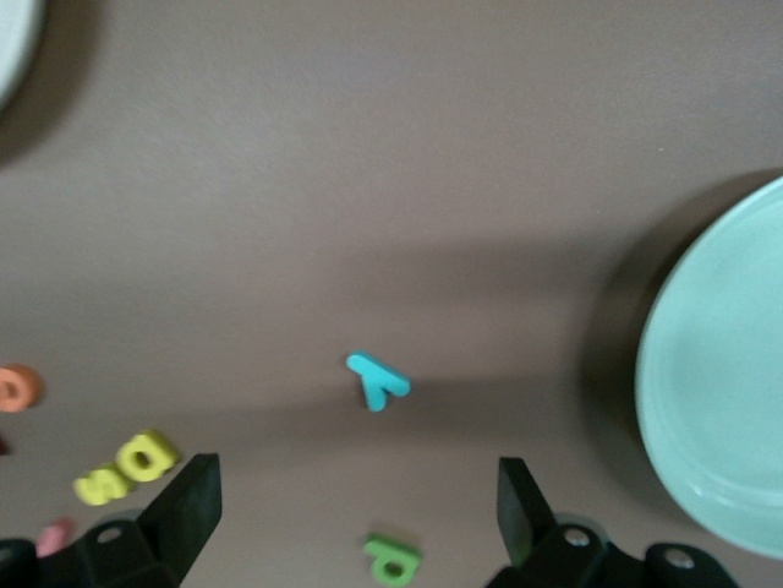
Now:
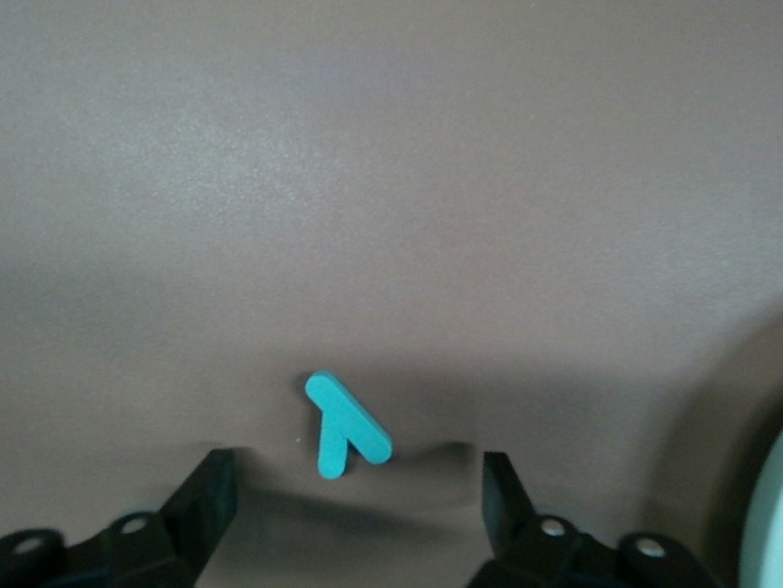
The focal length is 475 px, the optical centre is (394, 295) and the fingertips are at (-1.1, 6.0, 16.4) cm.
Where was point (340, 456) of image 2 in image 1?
[380, 398]
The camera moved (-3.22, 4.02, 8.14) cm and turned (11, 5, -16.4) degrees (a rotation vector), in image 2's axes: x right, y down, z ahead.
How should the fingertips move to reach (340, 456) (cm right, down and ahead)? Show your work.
In image 1: (380, 398)
Lens distortion: small
Corrected for the turn = (380, 398) rotated by (-11, -5, 16.4) degrees = (292, 484)
Parallax in x = 292 - 340 = -48 px
Pixels from centre = 292 - 394 = -102 px
Depth = (focal length * move right - pixels from centre * move ahead) / parallax = (475 * (-3.22) - (-102) * 8.14) / (-48) = (-1529.5 - (-830.28)) / (-48) = -699.22 / (-48) = 14.6 cm
Right of the camera = (x - centre x) * depth / focal length = (340 - 394) * 14.6 / 475 = -1.7 cm
Down from the camera = (y - centre y) * depth / focal length = (456 - 295) * 14.6 / 475 = 4.9 cm
From the fingertips = (right, down, depth) - fingertips = (-1.7, 4.9, 14.6) - (-1.1, 6.0, 16.4) = (-0.6, -1.1, -1.8) cm
Between the fingers? maybe
